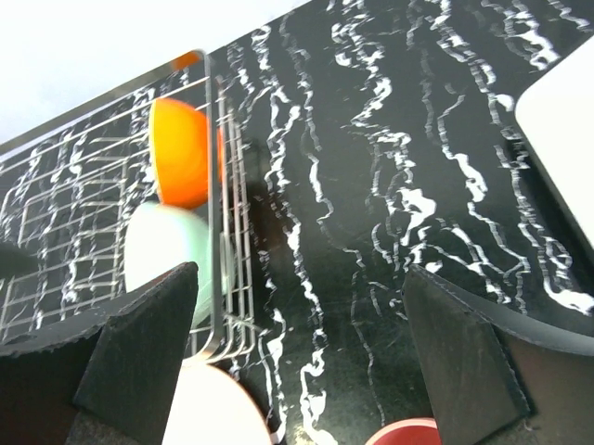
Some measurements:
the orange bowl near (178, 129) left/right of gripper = Left
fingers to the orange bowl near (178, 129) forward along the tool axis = 0.19 metres
